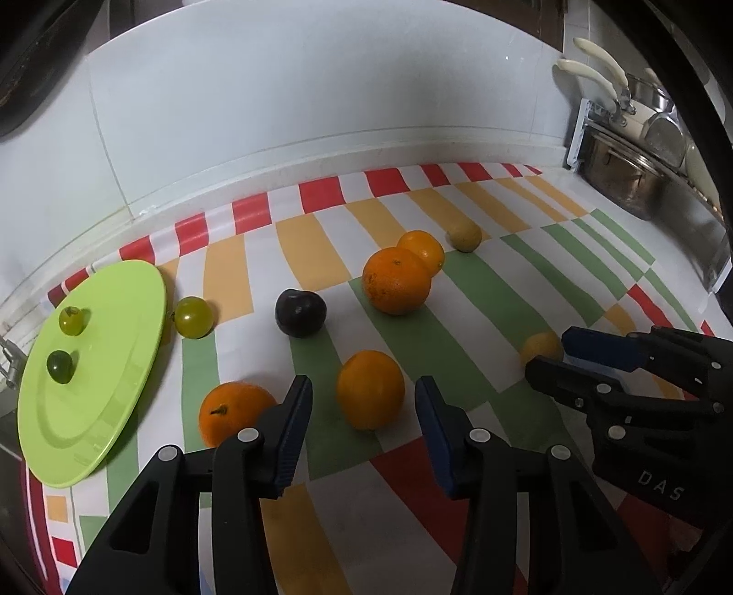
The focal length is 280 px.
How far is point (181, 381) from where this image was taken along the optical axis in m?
0.146

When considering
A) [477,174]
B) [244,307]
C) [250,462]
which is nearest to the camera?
[250,462]

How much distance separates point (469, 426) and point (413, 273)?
9.8 cm

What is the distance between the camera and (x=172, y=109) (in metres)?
0.163

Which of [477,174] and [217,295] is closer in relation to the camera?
[217,295]

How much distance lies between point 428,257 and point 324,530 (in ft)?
0.557

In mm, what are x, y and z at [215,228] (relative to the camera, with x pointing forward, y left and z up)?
(245, 147, 82)

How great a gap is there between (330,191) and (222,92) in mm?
158

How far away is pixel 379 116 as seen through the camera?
0.263m

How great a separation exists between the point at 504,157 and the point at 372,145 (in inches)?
8.91

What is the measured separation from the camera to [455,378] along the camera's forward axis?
5.74 inches

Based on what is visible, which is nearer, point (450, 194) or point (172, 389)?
point (172, 389)

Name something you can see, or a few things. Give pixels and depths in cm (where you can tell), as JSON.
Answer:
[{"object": "pale green fruit", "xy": [72, 319]}, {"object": "green plate", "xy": [115, 412]}, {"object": "stemmed orange", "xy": [232, 410], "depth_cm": 10.2}, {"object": "striped worktop", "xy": [458, 348], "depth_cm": 15.9}]

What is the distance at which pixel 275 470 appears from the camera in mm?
63

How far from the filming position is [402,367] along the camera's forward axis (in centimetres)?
15.2

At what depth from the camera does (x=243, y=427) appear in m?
0.101

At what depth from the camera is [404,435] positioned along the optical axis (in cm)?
12.6

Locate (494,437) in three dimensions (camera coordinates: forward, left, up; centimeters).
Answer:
(7.3, -4.0, -3.9)
